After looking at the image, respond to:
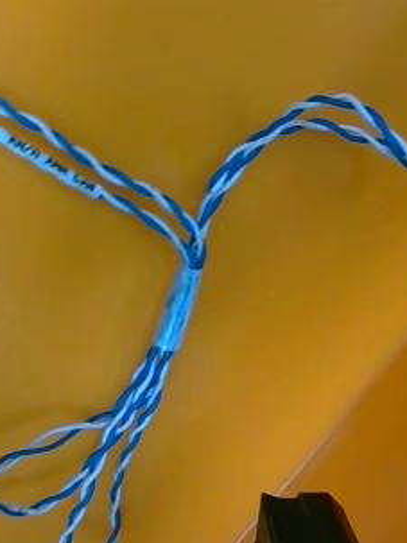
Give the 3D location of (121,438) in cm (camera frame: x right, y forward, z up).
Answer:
(-1.9, 16.5, -3.7)

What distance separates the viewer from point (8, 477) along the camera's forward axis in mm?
166

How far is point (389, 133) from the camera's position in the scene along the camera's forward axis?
0.143 metres

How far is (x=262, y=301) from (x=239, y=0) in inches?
2.48

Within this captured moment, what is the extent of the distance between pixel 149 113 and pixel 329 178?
3.9 cm

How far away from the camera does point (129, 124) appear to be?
0.132 meters

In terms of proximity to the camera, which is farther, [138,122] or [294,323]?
[294,323]

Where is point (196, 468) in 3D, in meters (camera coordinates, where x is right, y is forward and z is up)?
(-0.002, 0.173, -0.045)

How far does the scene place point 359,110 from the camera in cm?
14.0

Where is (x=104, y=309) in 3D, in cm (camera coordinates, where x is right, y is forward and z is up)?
(-2.1, 15.0, -0.8)

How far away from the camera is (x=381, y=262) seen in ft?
0.513

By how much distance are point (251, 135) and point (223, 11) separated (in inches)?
0.97

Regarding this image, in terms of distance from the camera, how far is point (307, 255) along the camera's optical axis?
0.152 metres

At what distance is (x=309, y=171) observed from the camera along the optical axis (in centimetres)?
14.4

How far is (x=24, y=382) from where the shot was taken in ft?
0.507

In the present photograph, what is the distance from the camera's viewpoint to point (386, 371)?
16.9cm

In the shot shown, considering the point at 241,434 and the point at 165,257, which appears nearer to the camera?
the point at 165,257

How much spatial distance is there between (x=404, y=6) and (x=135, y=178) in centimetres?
6.0

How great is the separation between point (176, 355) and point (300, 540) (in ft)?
0.205

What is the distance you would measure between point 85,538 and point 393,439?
2.99 inches

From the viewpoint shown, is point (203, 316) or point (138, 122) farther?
point (203, 316)
